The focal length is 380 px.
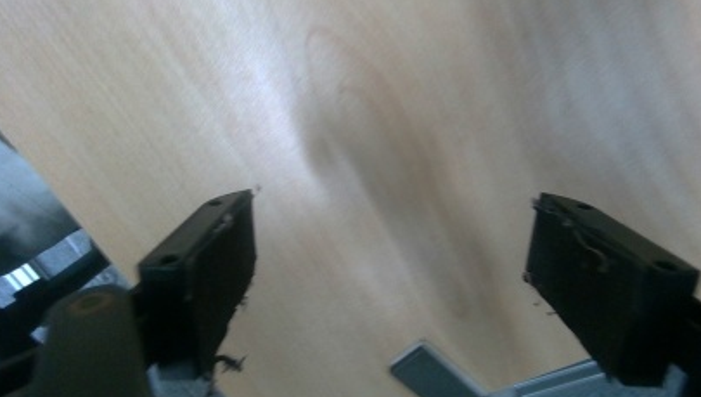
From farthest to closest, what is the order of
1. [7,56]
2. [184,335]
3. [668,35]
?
1. [7,56]
2. [668,35]
3. [184,335]

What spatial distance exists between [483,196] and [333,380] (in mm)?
110

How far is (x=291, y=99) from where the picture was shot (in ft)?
0.437

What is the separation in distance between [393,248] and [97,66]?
128mm

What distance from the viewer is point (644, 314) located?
64 millimetres

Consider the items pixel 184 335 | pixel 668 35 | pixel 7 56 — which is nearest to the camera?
pixel 184 335

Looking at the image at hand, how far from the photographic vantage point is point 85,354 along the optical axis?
0.052 meters

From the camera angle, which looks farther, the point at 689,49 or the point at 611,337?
the point at 689,49

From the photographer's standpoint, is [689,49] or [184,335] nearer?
[184,335]

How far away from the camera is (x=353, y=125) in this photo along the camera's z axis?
0.135 metres

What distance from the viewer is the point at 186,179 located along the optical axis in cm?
14.7

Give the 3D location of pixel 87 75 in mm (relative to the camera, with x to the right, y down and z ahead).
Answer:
(-95, -45, 136)

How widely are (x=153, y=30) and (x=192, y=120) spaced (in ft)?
0.106

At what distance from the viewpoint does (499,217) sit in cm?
14.2

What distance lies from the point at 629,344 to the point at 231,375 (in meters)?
0.168

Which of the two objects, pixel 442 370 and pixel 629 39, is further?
pixel 442 370

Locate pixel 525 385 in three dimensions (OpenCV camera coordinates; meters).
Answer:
(0.079, 0.085, 0.169)

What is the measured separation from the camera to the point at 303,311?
0.539ft

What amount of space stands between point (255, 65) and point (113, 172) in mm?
73

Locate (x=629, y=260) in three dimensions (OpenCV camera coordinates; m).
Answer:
(0.049, 0.011, 0.065)

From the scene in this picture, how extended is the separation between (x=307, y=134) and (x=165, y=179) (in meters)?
0.060

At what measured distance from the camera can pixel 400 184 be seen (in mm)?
141

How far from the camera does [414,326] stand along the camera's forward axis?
0.163 meters
